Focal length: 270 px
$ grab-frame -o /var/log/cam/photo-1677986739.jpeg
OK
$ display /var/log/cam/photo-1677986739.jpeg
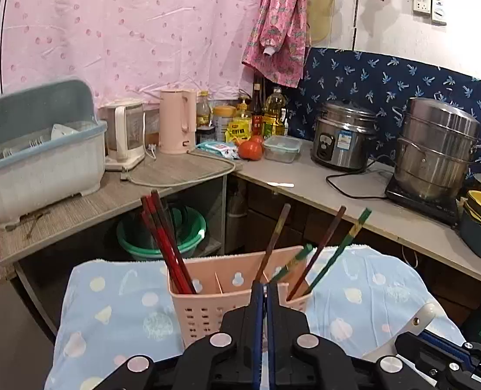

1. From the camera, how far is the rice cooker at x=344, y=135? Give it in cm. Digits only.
93.6
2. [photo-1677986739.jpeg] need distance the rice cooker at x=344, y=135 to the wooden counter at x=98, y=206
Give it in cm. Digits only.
85.2
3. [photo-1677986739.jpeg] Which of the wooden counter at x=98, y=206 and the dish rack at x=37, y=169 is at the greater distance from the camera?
wooden counter
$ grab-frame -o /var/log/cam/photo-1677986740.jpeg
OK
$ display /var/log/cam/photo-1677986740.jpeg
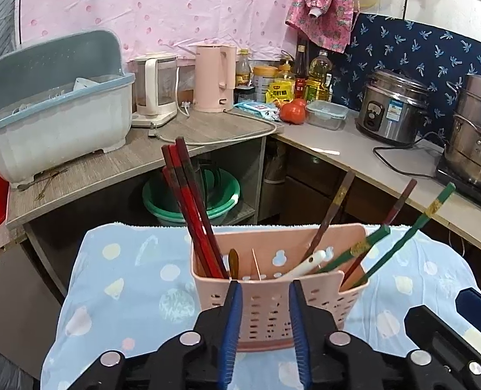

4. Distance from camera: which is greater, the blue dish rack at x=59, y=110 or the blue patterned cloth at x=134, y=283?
blue dish rack
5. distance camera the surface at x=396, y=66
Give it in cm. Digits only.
93.8
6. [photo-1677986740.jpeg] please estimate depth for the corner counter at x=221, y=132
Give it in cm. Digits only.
74.9
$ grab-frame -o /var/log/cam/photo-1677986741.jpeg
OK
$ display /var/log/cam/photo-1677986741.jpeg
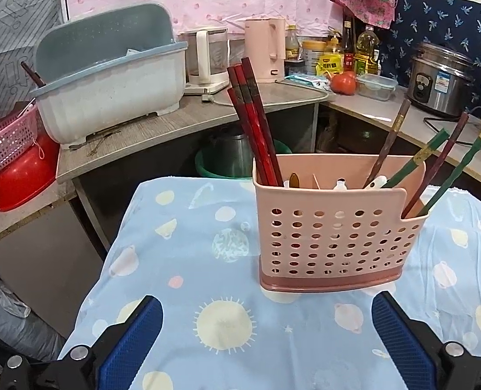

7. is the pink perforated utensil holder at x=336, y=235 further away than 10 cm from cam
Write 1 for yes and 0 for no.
1
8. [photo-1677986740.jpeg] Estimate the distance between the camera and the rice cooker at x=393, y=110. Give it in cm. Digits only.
78.1
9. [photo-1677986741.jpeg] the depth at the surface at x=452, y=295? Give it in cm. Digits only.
24.5
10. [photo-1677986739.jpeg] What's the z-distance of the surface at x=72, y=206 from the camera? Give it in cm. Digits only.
59.9
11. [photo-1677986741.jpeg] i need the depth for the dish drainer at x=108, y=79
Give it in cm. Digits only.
51.3
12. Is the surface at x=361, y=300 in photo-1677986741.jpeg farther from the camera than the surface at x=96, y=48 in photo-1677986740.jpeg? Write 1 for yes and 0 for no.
0
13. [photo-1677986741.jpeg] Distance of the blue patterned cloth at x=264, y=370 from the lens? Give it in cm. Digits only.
22.0
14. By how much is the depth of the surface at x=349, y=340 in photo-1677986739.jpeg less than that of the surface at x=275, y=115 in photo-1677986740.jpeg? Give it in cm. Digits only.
56.7
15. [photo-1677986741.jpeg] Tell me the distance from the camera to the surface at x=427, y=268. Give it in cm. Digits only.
28.9
